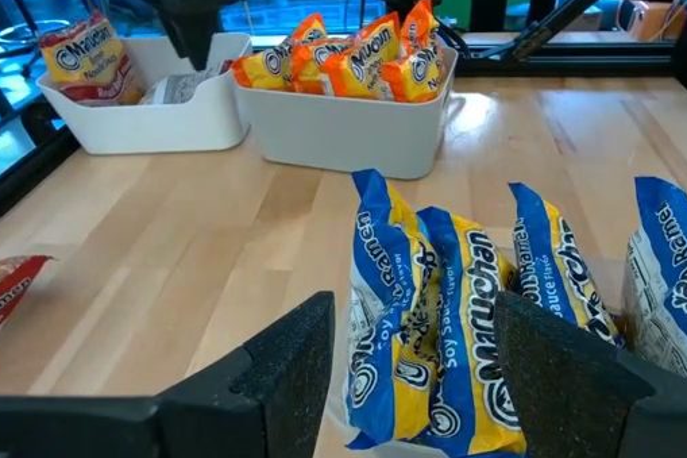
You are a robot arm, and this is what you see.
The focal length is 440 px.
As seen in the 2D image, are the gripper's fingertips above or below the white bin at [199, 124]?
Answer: Below.
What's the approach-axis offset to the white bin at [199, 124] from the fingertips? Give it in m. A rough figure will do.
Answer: 0.35
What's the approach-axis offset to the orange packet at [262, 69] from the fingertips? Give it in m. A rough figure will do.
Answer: 0.33
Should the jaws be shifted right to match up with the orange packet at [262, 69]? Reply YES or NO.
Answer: NO.
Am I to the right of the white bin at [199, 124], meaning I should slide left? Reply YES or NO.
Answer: YES.
